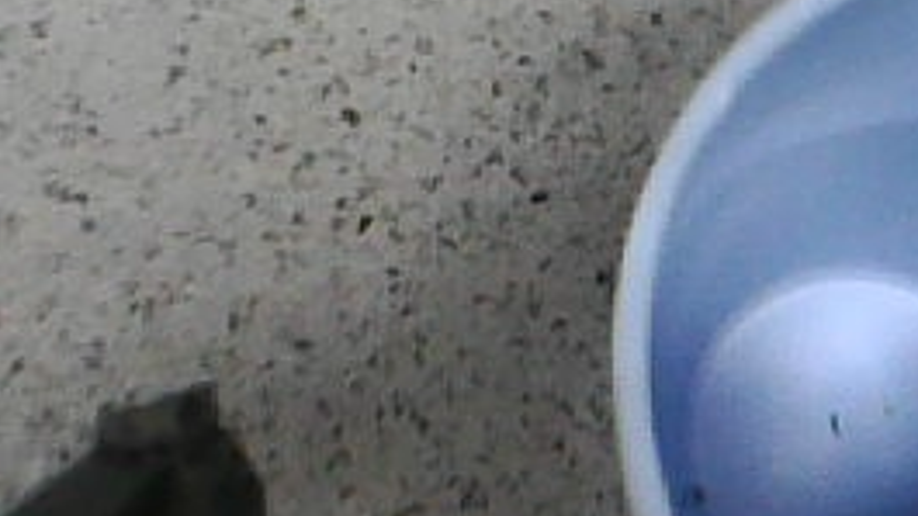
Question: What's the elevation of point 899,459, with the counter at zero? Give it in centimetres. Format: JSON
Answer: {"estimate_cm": 0.0}

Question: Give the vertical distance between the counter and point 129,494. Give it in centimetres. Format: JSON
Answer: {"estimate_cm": 14.5}

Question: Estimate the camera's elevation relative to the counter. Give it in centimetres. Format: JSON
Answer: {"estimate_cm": 24.5}

